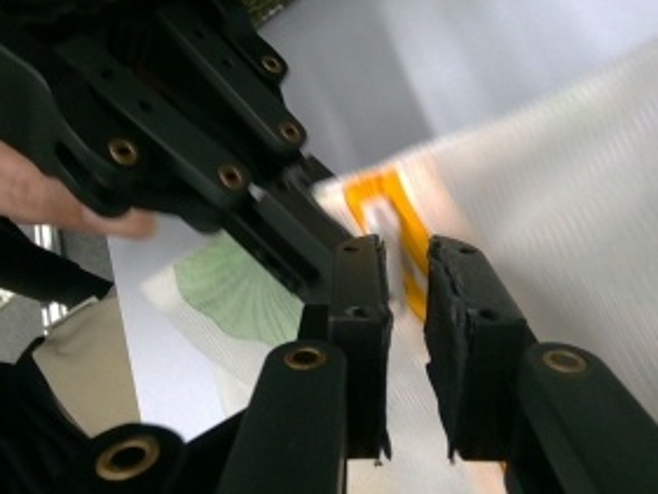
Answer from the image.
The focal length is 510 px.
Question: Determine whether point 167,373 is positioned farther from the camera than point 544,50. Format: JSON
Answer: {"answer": true}

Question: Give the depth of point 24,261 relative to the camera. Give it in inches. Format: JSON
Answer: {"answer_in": 18.6}

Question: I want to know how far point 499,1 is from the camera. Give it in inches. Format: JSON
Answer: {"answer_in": 7.1}

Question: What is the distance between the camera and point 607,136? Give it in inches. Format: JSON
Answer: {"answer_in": 5.9}

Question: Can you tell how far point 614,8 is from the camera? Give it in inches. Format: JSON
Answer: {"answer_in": 6.3}

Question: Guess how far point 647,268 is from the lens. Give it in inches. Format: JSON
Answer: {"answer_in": 5.4}

